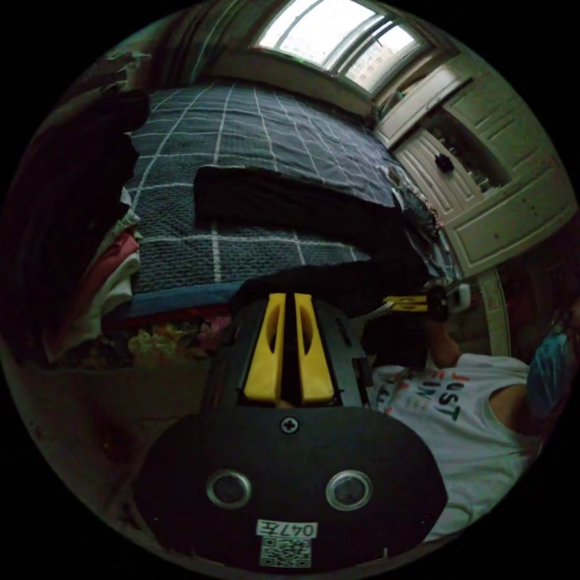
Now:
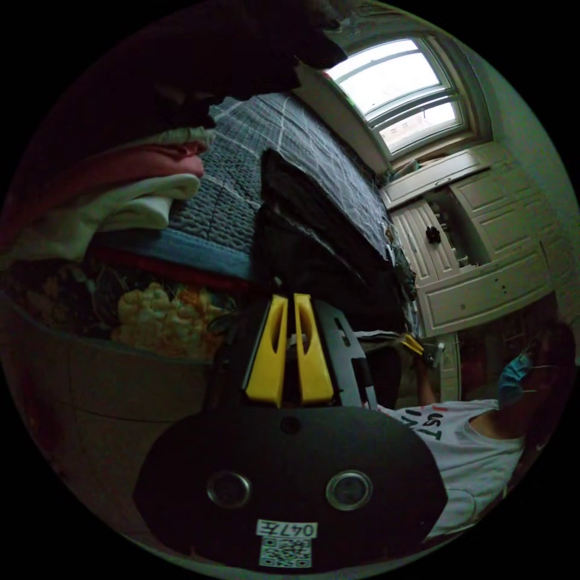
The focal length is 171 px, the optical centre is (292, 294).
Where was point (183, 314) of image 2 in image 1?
[160, 341]
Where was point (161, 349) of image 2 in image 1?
[158, 364]
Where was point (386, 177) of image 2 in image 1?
[375, 116]
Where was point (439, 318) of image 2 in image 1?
[474, 253]
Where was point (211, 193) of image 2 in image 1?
[153, 252]
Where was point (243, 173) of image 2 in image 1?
[176, 213]
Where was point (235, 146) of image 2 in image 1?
[166, 190]
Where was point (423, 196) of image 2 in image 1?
[420, 123]
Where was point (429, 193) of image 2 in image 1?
[425, 119]
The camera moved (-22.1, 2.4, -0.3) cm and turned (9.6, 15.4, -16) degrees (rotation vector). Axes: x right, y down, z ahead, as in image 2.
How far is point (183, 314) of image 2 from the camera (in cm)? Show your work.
In image 1: (160, 341)
Lens distortion: too large to triangulate
Depth by eye ≈ 19.1 cm
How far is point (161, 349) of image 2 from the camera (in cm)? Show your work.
In image 1: (158, 364)
Lens distortion: too large to triangulate
Depth by eye ≈ 17.8 cm
